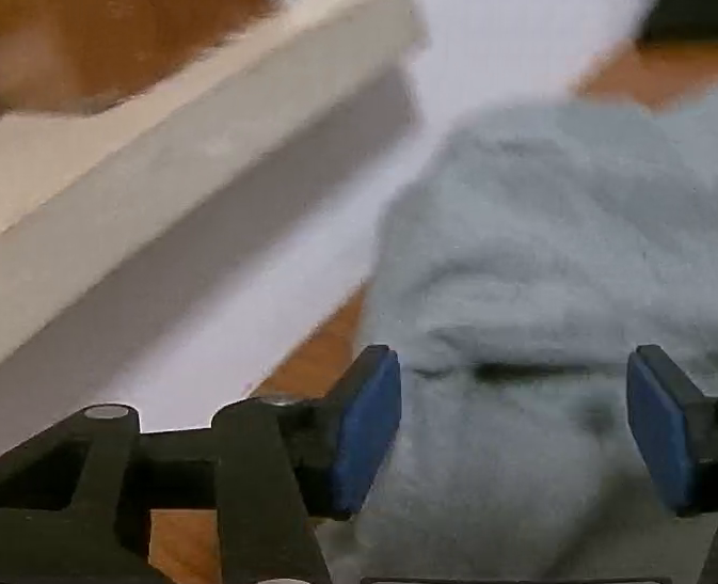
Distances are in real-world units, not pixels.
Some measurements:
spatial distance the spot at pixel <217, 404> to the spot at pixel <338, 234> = 76 mm
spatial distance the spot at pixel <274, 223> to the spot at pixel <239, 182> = 20 mm
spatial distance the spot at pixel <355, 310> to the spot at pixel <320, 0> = 109 mm
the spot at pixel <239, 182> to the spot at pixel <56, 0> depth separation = 66 mm
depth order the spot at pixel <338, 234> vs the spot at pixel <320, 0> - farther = the spot at pixel <338, 234>
